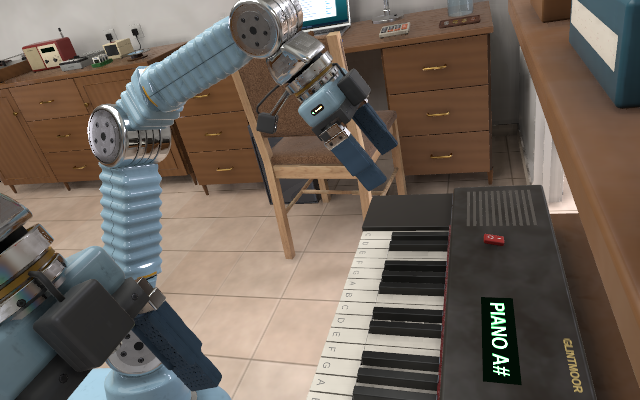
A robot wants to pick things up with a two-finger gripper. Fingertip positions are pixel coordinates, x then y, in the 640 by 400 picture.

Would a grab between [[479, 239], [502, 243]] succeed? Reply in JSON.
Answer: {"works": false, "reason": "slips"}

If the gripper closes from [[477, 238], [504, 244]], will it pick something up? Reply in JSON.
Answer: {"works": false, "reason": "slips"}

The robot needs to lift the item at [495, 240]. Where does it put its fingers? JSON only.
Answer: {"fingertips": [[485, 254], [498, 228]]}

